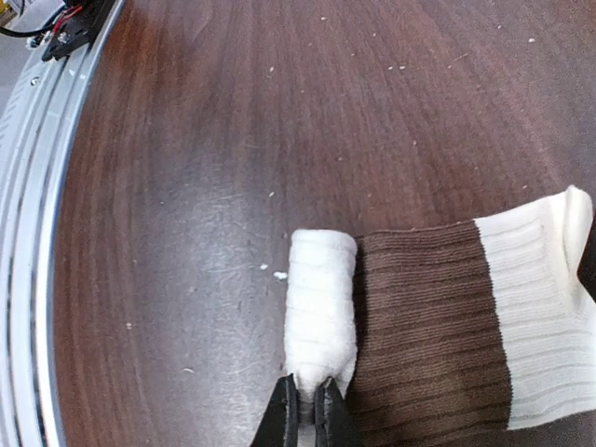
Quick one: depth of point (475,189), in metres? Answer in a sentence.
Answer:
From the viewpoint of this photo, point (475,189) is 0.110 m away.
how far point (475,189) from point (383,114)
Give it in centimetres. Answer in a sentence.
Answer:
The distance from point (475,189) to point (383,114) is 5.0 cm.
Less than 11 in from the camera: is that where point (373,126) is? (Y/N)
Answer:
Y.
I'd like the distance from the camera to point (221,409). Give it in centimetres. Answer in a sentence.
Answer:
Measured from the camera, point (221,409) is 10.0 cm away.
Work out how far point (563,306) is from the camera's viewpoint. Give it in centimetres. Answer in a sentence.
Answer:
Along the camera's viewing axis, point (563,306) is 8.9 cm out.
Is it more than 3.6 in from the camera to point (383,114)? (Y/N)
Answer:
Y.
